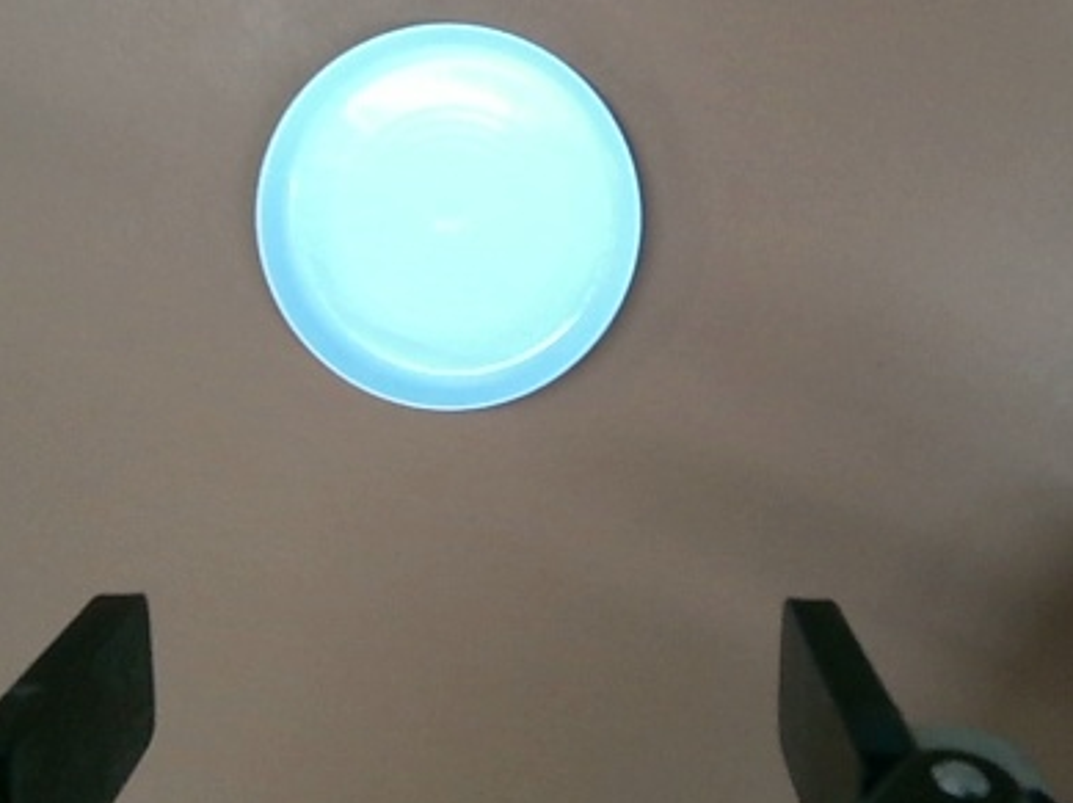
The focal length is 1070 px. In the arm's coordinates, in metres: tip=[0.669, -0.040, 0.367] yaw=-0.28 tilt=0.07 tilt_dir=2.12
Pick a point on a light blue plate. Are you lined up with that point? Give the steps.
Light blue plate: pixel (448, 202)
Where the gripper would land: (553, 354)
Error right in the image ~ -0.051 m
Error up in the image ~ 0.075 m
Image right, in the arm's axes = (cos(yaw), sin(yaw)) = (cos(-0.28), sin(-0.28)) = (0.961, -0.276)
Image up, in the arm's axes = (-sin(yaw), cos(yaw)) = (0.276, 0.961)
Move = error right * image right + error up * image up = -0.051 * (0.961, -0.276) + 0.075 * (0.276, 0.961) = (-0.028, 0.086) m
New position = tip + move = (0.669, -0.040) + (-0.028, 0.086) = (0.641, 0.046) m
Length of the move = sqrt((-0.028)**2 + 0.086**2) = 0.090 m
Lined up (within 0.02 m)? 0.090 >= 0.02, so no
